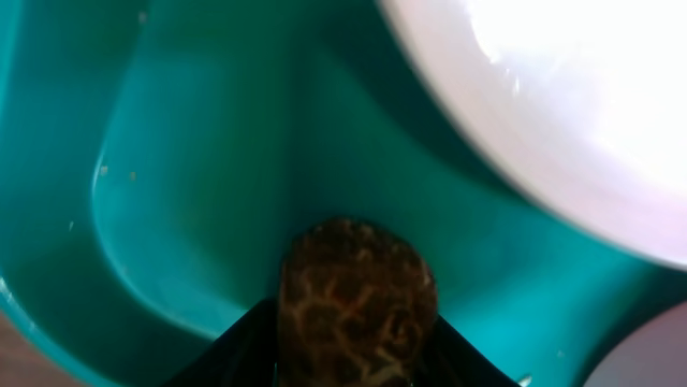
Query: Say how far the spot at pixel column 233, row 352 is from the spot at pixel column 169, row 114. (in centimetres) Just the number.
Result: 5.1
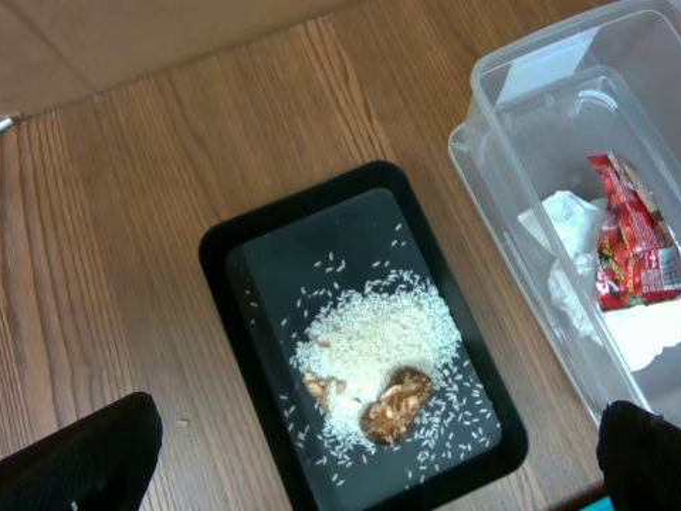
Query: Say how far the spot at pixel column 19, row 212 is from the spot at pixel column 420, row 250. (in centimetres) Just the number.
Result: 37.2
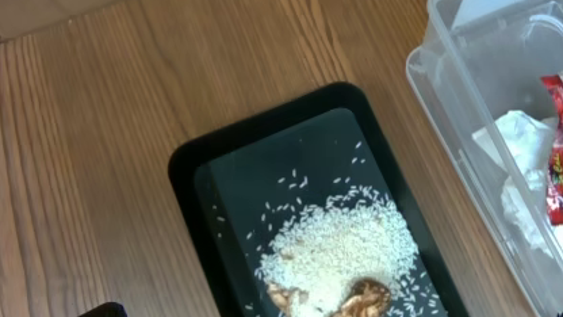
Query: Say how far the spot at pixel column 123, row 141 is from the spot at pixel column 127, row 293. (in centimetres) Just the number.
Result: 14.2
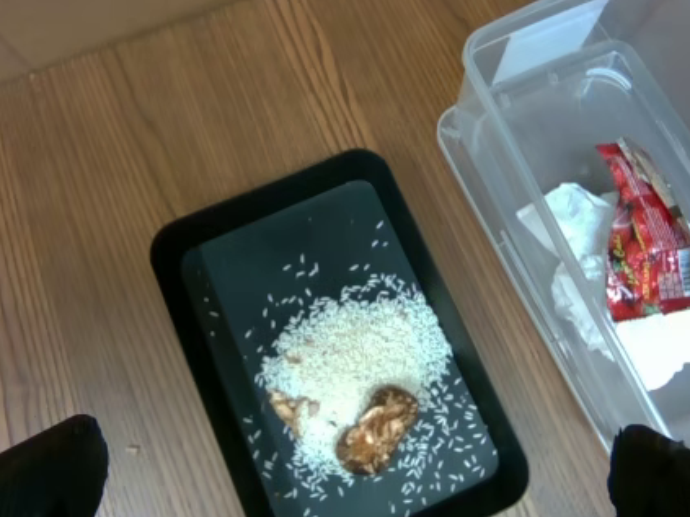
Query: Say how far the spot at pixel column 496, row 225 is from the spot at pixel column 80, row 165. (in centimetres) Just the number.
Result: 34.1
